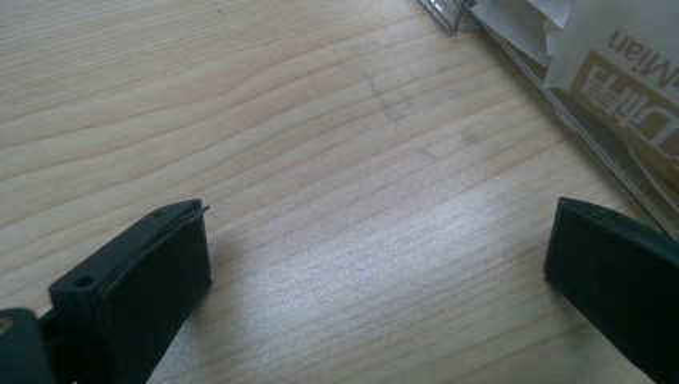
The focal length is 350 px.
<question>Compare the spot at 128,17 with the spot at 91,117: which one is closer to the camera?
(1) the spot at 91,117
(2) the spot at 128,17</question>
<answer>(1) the spot at 91,117</answer>
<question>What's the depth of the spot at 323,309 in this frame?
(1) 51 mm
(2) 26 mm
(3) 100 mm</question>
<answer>(3) 100 mm</answer>
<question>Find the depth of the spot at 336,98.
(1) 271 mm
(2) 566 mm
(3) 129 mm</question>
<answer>(3) 129 mm</answer>
